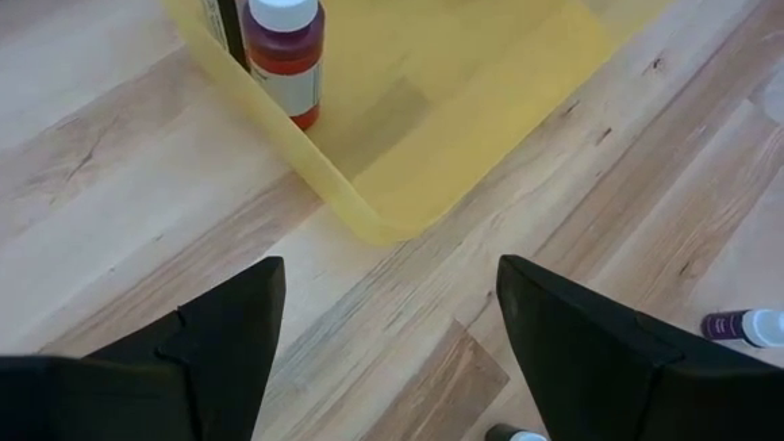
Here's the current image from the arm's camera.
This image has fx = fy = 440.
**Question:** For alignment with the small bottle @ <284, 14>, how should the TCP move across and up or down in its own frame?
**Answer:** Left 0.036 m and up 0.065 m.

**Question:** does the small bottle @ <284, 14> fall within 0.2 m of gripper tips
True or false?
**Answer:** True.

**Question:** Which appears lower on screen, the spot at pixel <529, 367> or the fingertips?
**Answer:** The spot at pixel <529, 367>.

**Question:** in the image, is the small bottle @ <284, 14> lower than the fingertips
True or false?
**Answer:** False.

